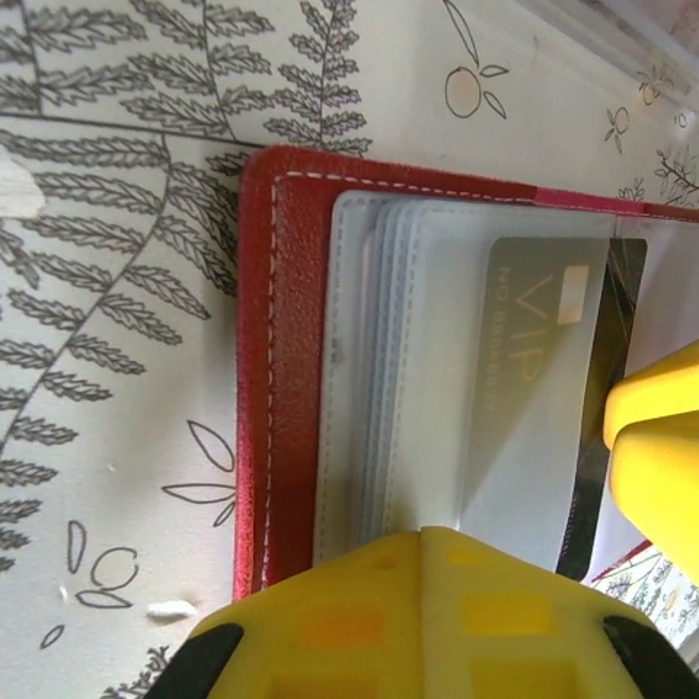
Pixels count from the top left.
### fingertips to the grey VIP card at (523, 379), full move in tool frame pls
Right: 1.9 cm, then up: 2.2 cm, then forward: 2.1 cm.

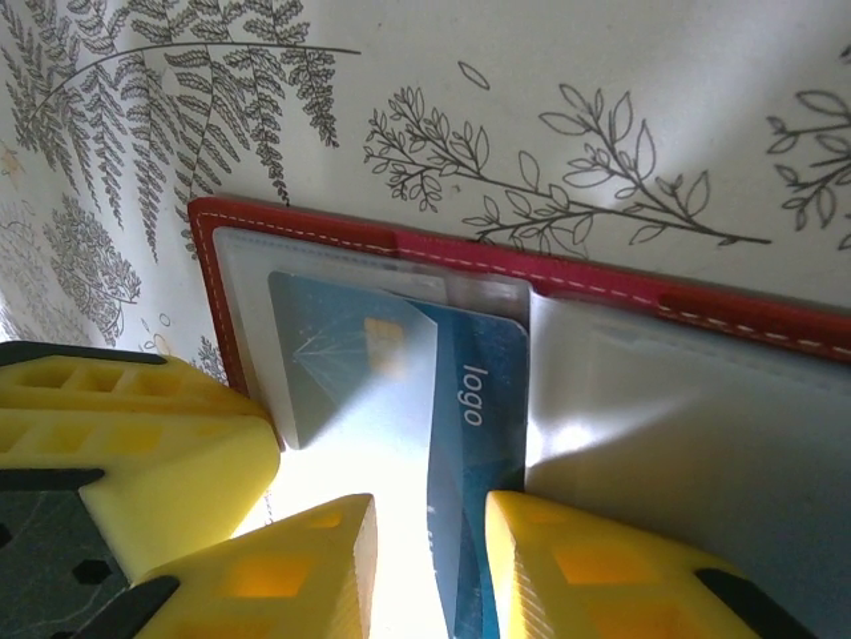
### fingertips to the open card holder at (745, 322), full move in tool frame pls
Right: 3.6 cm, then up: 4.5 cm, then back: 1.5 cm.

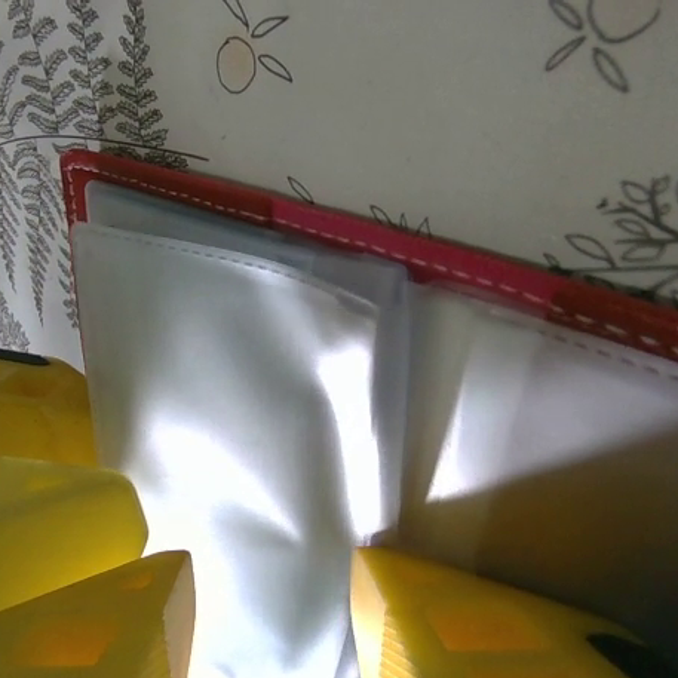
### fingertips to the card holder at (500, 273), full move in tool frame pls
Right: 2.6 cm, then up: 5.2 cm, then back: 0.5 cm.

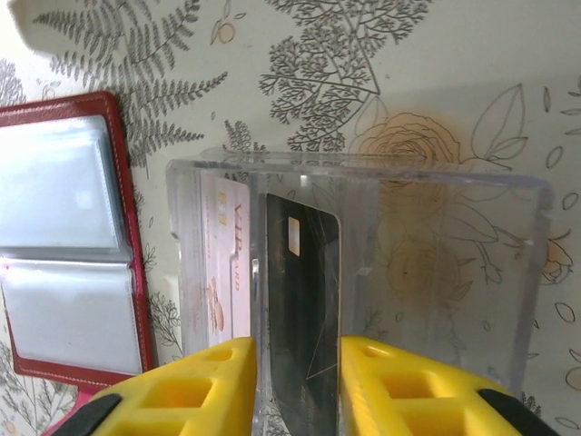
### fingertips to the dark card at (302, 300), full move in tool frame pls
Right: 0.2 cm, then up: 0.4 cm, then forward: 1.7 cm.

